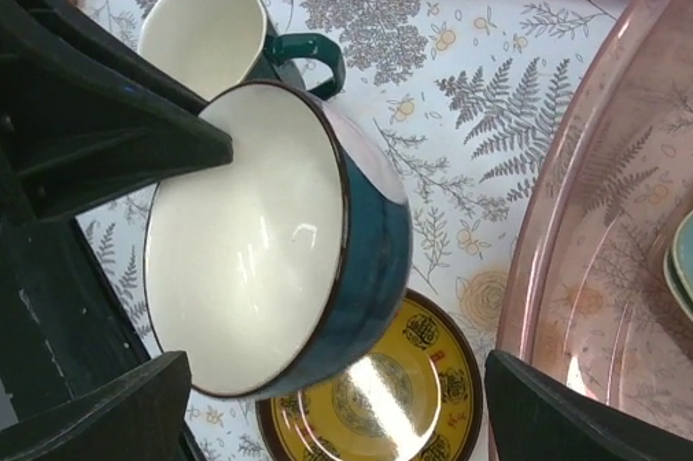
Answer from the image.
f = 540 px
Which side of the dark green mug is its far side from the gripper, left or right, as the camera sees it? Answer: left
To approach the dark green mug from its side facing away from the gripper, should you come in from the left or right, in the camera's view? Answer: left
